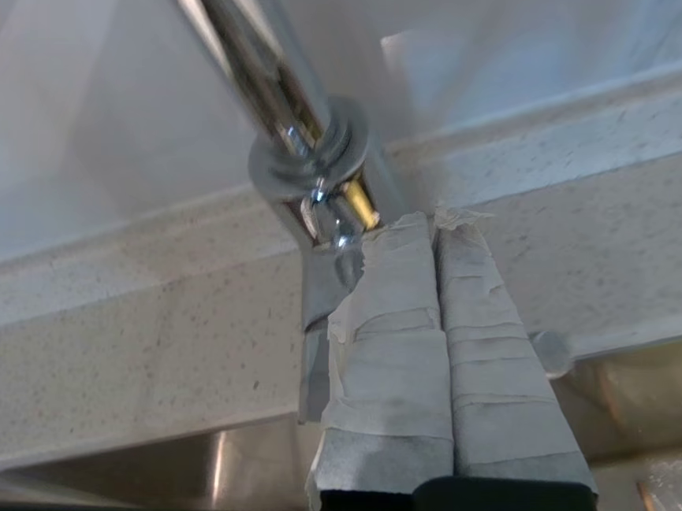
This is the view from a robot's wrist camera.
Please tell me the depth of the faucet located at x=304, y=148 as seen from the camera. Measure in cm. Roughly 17.6 centimetres
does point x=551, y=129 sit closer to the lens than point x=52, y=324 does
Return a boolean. True
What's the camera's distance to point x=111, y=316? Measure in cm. Roughly 31.5 centimetres
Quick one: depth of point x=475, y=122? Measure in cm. Roughly 24.5 centimetres
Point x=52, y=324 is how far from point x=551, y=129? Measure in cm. Roughly 31.3 centimetres
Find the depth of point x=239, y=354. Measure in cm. Roughly 27.2 centimetres
